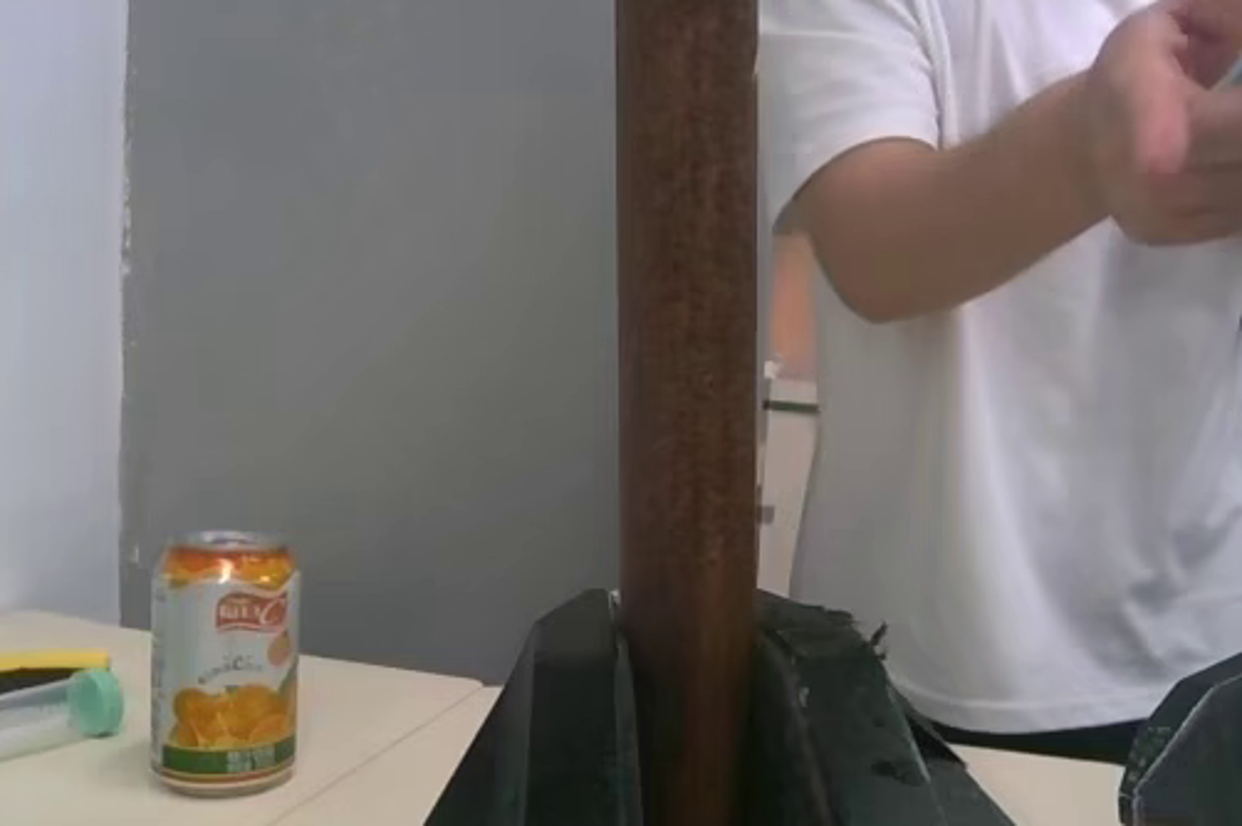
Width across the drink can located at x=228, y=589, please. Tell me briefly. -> Probably around 6.0 cm.
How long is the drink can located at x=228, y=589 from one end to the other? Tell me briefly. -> 11.5 cm.
